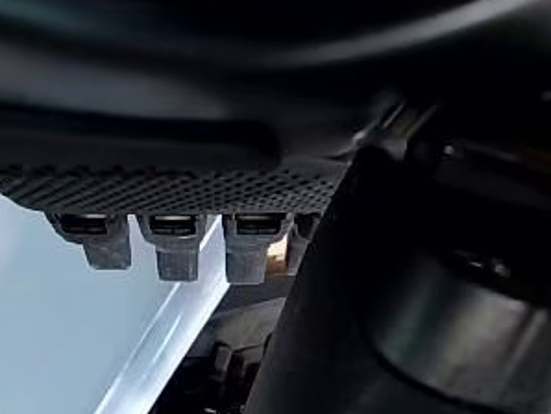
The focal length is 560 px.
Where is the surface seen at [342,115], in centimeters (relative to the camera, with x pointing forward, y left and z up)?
(6.1, -0.7, 0.9)

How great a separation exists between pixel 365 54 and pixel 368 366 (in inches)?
1.18

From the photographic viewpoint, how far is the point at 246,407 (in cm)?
7.3

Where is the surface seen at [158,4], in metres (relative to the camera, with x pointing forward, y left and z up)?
(0.053, 0.010, 0.017)

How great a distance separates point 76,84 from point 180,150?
0.013 metres

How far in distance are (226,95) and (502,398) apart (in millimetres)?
40

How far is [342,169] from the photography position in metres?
0.073

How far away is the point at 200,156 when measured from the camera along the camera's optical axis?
6.7 centimetres

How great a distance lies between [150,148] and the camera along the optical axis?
0.216ft

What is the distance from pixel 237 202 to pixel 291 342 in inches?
1.19

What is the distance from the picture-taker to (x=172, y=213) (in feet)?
0.323

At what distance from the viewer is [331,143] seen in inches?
2.56

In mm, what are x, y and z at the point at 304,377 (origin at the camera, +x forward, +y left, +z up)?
(62, -3, -19)

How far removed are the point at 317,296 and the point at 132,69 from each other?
0.030 m

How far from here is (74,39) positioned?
53 millimetres

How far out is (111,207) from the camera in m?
0.092

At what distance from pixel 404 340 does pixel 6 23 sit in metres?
0.047

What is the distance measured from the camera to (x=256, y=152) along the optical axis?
65 mm
